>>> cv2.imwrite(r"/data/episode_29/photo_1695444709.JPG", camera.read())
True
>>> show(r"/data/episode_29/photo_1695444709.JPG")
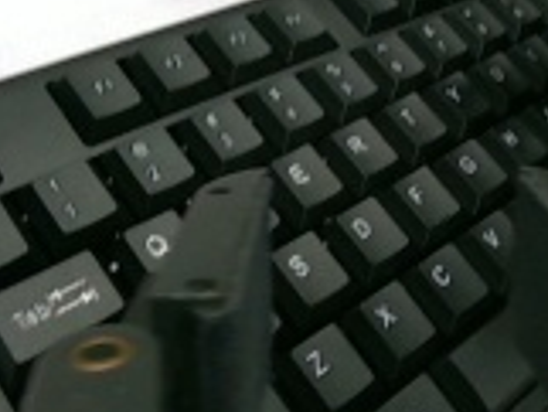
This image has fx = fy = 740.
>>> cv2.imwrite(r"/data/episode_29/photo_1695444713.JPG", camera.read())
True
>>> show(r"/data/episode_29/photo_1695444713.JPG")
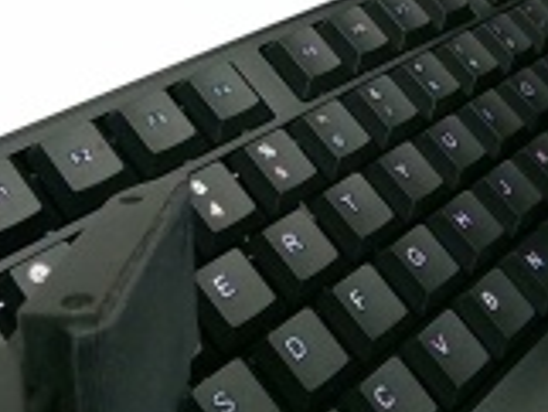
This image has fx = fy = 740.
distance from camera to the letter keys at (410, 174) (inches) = 7.1
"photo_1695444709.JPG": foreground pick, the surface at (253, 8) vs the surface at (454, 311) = surface at (454, 311)
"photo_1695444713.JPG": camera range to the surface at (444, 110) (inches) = 7.9
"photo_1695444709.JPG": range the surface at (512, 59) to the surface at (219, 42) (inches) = 3.5
